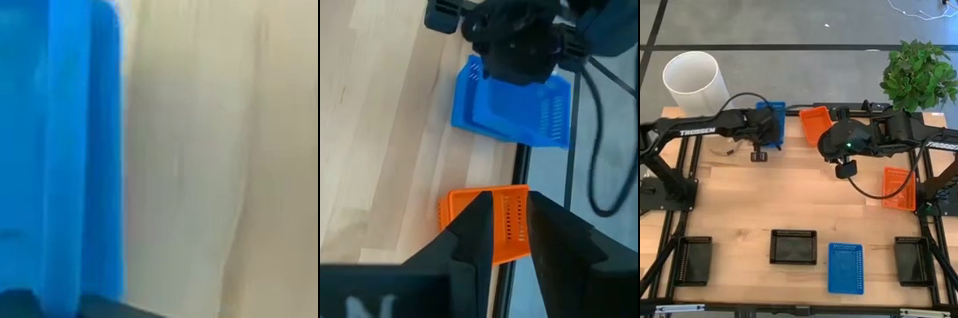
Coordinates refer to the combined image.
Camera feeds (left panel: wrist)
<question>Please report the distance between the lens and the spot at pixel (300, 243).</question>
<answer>~20.2 centimetres.</answer>
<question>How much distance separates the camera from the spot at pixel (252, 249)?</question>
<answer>~20.4 centimetres.</answer>
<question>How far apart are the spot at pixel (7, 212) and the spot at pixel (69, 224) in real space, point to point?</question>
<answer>~9.6 centimetres.</answer>
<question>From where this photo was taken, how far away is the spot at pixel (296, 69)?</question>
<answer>~20.2 centimetres.</answer>
